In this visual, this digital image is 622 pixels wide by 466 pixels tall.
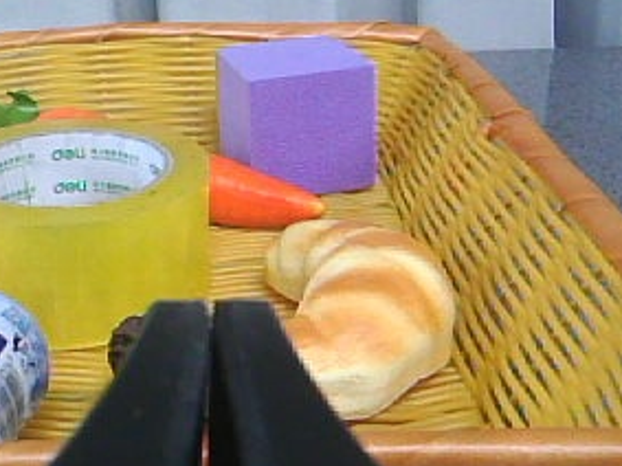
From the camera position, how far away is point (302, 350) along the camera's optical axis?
32.5cm

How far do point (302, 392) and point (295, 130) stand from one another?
396 mm

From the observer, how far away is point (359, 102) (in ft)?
1.608

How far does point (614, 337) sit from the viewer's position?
29.3 centimetres

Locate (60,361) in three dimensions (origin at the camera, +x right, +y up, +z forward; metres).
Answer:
(-0.086, -0.044, 0.371)

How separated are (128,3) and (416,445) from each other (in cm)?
59.3

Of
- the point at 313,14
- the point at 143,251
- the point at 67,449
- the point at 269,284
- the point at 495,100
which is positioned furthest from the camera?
the point at 313,14

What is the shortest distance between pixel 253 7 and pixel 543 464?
0.568 metres

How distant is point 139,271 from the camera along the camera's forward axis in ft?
1.232

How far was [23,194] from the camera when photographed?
439mm

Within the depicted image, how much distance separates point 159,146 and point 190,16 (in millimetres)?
329

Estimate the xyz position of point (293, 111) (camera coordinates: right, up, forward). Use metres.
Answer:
(-0.008, 0.054, 0.481)

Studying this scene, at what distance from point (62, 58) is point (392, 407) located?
29.2 cm

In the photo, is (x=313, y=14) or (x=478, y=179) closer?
(x=478, y=179)

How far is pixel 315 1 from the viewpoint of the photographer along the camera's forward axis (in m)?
0.744

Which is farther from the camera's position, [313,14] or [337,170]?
[313,14]

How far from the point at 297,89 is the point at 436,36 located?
4.47 inches

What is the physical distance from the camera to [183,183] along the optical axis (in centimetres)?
39.4

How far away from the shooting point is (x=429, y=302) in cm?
34.7

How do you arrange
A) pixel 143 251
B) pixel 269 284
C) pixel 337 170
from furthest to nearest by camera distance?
pixel 337 170 → pixel 269 284 → pixel 143 251

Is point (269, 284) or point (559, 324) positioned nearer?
point (559, 324)

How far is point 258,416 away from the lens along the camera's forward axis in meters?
0.090

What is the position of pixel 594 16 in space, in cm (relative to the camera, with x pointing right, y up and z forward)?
(20.2, 15.6, 78.8)
